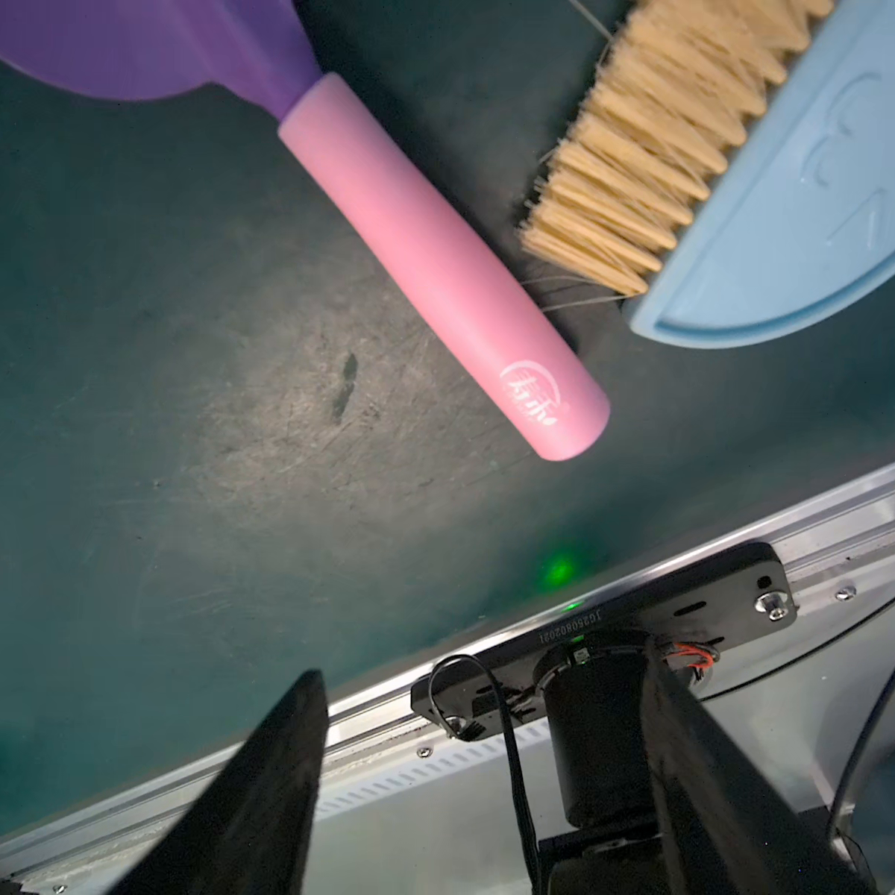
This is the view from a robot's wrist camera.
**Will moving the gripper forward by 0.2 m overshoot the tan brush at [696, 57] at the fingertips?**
Yep

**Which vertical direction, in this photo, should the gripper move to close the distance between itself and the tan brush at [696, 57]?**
Up

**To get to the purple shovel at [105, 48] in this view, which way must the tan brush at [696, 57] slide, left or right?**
Left

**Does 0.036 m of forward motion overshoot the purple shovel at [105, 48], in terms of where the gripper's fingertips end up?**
Nope

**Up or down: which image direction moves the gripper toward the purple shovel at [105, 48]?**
Up

